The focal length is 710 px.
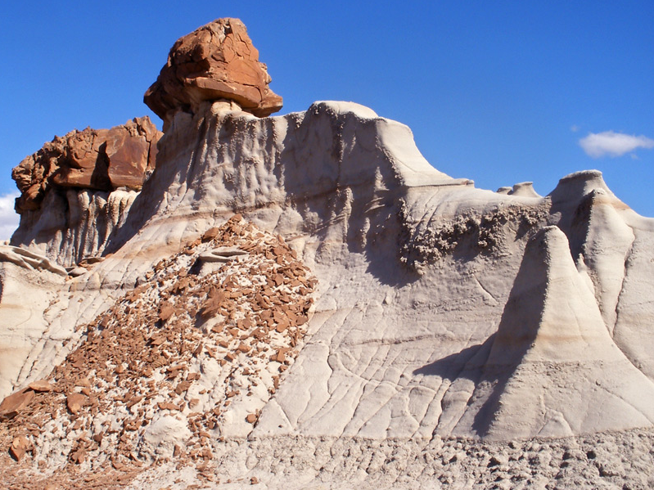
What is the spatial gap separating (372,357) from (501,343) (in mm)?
1915

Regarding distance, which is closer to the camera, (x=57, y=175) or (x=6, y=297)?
(x=6, y=297)

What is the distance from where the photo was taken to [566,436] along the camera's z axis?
6054 mm

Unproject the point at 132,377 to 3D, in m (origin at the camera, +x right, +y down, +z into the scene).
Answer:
(-2.50, 1.70, 9.04)

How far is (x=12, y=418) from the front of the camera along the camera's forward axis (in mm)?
9294

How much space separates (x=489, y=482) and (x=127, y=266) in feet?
25.9

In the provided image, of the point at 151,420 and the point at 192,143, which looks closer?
the point at 151,420

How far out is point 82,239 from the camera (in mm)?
20148

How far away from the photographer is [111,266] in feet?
39.9

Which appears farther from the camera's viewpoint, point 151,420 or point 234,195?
point 234,195

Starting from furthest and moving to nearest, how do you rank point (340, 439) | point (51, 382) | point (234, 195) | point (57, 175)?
point (57, 175)
point (234, 195)
point (51, 382)
point (340, 439)

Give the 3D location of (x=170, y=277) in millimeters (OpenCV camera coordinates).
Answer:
(-2424, 506, 10961)

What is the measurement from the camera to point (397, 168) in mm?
10434

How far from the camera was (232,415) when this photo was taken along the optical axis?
821 cm

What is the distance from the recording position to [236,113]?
43.2 feet

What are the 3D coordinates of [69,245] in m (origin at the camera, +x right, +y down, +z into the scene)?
(-7.57, 0.00, 20.69)

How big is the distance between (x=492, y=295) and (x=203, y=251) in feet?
15.8

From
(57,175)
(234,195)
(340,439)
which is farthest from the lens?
(57,175)

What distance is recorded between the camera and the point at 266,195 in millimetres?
12106

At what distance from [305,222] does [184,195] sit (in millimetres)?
2891

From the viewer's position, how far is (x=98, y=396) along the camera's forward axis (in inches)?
354

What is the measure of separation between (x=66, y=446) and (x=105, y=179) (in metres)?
12.8

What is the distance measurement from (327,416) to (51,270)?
6499mm
